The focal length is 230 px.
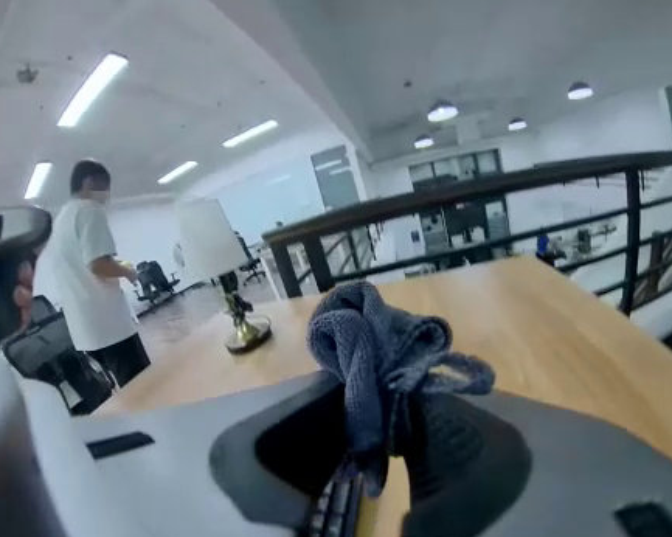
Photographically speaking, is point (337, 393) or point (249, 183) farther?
point (249, 183)

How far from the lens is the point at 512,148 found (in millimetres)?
4990

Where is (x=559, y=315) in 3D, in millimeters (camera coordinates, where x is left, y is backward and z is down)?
(-409, -314, 97)

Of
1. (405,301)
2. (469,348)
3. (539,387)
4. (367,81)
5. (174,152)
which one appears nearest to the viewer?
(539,387)

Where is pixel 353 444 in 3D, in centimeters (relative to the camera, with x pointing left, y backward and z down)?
(-0.5, -8.4, 7.2)

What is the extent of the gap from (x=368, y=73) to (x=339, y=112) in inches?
71.09

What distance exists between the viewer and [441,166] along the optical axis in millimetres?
6004

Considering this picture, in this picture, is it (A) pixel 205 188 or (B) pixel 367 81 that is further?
(A) pixel 205 188

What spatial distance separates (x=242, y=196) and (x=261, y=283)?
2.190 m

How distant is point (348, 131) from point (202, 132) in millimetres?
3517

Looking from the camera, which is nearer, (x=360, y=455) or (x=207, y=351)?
(x=360, y=455)

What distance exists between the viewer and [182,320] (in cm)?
375.0

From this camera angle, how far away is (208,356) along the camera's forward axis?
613 millimetres

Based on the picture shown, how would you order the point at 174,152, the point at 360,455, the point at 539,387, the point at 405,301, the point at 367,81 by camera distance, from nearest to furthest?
the point at 360,455 < the point at 539,387 < the point at 405,301 < the point at 367,81 < the point at 174,152

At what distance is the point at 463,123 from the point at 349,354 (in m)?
6.806

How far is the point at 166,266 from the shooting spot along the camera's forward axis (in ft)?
16.909

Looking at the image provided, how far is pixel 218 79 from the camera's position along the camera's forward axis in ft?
9.736

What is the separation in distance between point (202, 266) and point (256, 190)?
524.1 cm

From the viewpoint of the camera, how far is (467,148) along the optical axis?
5.544 m

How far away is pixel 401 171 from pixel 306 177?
120.11 inches

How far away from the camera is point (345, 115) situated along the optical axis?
262.0 cm

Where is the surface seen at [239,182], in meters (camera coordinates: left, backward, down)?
(2.287, -5.188, -1.964)

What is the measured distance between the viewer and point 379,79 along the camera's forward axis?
3.524 meters
